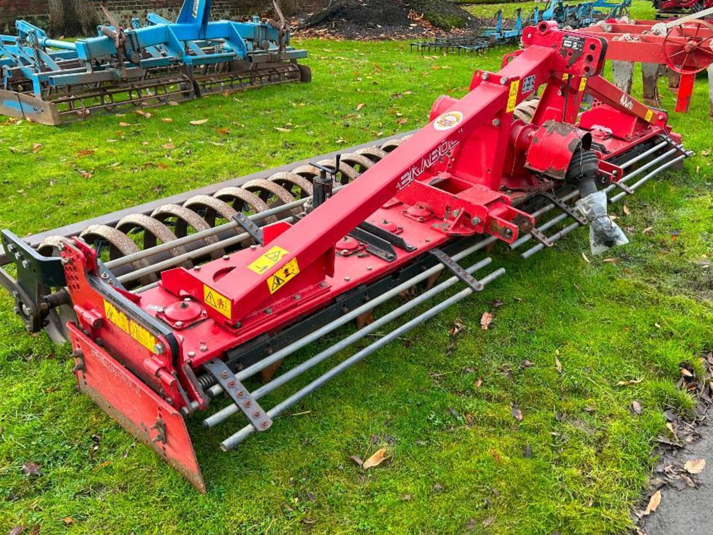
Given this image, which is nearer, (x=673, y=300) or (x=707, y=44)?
(x=673, y=300)

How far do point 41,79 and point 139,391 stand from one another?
7.45 metres

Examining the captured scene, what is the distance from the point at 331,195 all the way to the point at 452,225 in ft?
3.58

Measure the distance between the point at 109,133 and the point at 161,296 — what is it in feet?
18.6

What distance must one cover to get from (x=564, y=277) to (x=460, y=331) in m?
1.29

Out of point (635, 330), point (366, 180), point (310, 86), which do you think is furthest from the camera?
point (310, 86)

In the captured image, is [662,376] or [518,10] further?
[518,10]

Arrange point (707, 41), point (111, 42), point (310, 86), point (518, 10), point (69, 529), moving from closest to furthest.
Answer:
point (69, 529) < point (707, 41) < point (111, 42) < point (310, 86) < point (518, 10)

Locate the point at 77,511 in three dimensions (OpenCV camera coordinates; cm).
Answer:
(-141, 123, 301)

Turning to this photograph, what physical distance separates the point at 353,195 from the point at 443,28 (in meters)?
16.3

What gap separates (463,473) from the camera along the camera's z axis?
10.6 ft

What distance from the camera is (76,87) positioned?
10299 millimetres

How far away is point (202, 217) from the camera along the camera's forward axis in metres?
4.86

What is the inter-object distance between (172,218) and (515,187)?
303cm

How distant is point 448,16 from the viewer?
18.8 meters

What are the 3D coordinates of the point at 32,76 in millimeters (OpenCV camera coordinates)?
(-4592, -2708, 8659)

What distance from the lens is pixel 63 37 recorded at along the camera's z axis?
15.2 metres

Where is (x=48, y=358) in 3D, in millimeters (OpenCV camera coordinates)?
(-2068, 616, 4038)

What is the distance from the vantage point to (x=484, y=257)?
5157mm

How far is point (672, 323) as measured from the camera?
15.0ft

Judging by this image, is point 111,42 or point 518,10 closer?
point 111,42

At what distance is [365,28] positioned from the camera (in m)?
17.5

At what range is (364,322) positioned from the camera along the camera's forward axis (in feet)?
14.2
